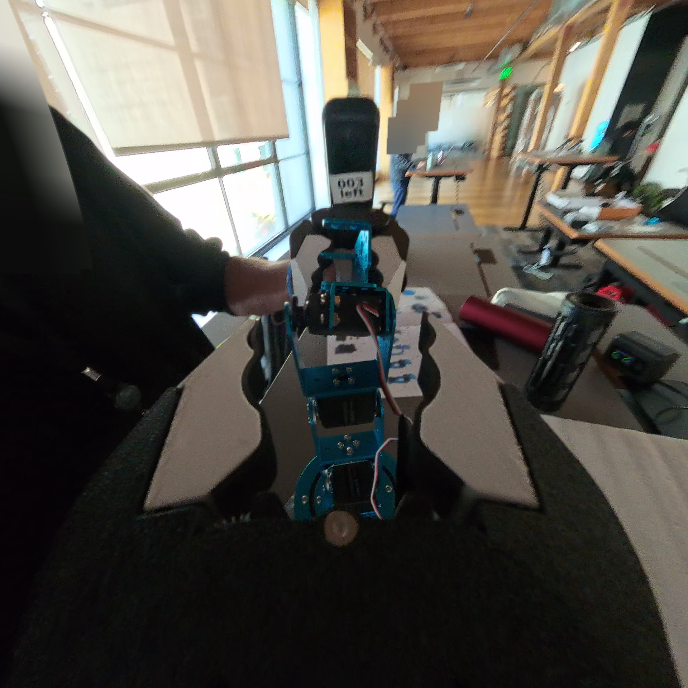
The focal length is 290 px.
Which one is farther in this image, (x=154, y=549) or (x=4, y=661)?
(x=4, y=661)

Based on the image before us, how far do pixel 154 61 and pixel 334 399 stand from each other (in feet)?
7.867

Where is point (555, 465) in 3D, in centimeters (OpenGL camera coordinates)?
(4.8, -2.8, -6.6)

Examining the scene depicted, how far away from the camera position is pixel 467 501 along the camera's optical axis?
0.061 meters

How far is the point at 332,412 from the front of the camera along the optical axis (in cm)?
20.3

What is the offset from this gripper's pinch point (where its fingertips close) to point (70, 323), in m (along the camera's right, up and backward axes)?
(-0.255, 0.004, -0.118)

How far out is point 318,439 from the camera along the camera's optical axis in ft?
0.827

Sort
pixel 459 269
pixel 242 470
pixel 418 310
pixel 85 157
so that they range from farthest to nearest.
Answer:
pixel 459 269
pixel 418 310
pixel 85 157
pixel 242 470

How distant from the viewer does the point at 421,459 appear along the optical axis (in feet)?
0.230

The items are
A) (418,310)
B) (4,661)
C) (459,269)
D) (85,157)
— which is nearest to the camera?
(4,661)

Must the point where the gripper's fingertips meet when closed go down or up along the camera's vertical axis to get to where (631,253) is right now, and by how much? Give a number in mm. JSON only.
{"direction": "up", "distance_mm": 530}

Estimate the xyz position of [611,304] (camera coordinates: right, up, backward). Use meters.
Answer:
(0.336, 0.050, -0.363)

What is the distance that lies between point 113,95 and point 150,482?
7.093ft

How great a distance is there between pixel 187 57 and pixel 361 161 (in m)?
2.494

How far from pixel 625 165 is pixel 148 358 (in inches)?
295.24

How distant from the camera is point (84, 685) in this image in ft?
0.119

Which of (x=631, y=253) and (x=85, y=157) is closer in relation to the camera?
(x=85, y=157)

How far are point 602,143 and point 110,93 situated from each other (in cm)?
696.6

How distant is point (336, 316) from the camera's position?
0.155m

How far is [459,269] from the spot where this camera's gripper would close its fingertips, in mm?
1724

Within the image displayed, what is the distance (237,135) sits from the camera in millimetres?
2368

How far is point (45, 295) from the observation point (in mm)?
254

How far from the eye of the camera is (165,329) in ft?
1.198

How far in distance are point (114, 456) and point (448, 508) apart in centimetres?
8.1

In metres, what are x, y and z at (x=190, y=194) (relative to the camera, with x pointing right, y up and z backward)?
(-1.203, 1.172, -2.257)

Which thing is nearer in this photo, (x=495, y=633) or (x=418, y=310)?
(x=495, y=633)

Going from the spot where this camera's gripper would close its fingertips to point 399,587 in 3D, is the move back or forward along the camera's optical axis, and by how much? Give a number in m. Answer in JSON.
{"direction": "back", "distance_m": 0.108}
